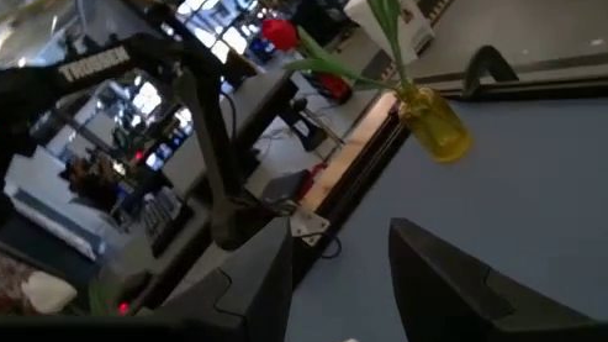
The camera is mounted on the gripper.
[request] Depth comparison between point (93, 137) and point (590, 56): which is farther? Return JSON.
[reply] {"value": "point (93, 137)"}
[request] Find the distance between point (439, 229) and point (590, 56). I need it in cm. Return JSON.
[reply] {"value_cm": 171.5}
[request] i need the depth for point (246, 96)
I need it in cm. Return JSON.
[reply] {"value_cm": 119.2}
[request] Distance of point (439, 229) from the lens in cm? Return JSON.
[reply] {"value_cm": 50.0}
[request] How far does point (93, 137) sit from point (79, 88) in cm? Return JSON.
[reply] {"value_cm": 411.8}
